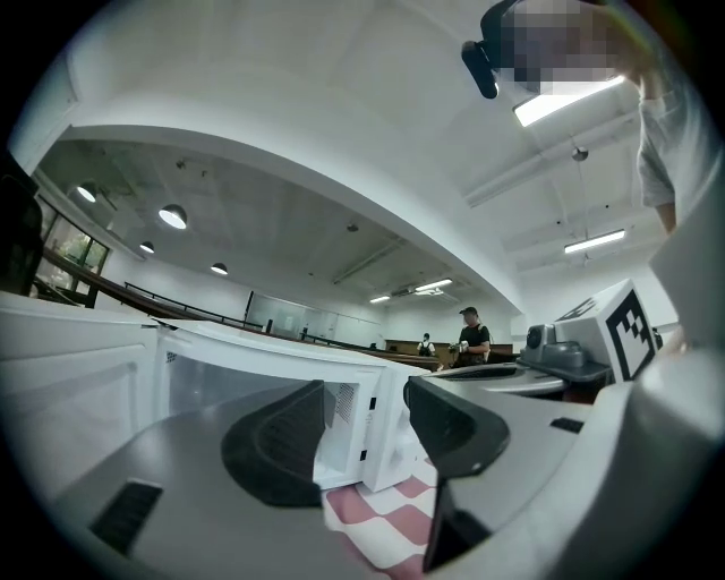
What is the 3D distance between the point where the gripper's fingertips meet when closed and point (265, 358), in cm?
15.9

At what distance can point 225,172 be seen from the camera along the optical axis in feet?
7.35

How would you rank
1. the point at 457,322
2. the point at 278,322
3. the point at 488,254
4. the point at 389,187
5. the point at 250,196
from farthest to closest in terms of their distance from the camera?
1. the point at 278,322
2. the point at 457,322
3. the point at 250,196
4. the point at 488,254
5. the point at 389,187

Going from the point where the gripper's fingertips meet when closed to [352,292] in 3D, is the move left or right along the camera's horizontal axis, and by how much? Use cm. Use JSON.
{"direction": "left", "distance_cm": 42.9}

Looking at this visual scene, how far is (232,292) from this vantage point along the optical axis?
4.93 metres

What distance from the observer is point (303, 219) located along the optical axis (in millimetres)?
3474

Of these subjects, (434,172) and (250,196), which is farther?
(250,196)

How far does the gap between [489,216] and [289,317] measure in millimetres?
6121

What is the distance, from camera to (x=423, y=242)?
1.72 metres

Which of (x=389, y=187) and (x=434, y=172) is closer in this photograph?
(x=389, y=187)

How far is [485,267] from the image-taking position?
88.25 inches

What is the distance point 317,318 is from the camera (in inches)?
224.55

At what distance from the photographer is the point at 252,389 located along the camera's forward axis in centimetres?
37.1

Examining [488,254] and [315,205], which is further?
[315,205]

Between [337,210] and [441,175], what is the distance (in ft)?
6.43

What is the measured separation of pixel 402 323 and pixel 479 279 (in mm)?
4093

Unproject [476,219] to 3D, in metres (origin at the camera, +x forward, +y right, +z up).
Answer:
(2.425, 1.856, 1.259)

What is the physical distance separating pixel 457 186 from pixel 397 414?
3141 millimetres

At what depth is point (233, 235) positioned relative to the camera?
417.0 cm

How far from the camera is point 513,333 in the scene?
325.2cm

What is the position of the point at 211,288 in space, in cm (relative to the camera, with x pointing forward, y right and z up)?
(456.4, -509.6, 20.9)

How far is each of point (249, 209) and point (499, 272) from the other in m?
5.25

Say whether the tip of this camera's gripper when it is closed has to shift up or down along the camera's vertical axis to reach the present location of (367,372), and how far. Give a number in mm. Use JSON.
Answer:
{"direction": "down", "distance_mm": 74}

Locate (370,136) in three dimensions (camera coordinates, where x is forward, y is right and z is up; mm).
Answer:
(1515, 69, 1776)

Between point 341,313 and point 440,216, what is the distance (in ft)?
15.20

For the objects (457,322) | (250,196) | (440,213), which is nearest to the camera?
(440,213)

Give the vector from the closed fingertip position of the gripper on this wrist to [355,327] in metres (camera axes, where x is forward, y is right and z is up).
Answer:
(5.515, -0.332, -1.063)
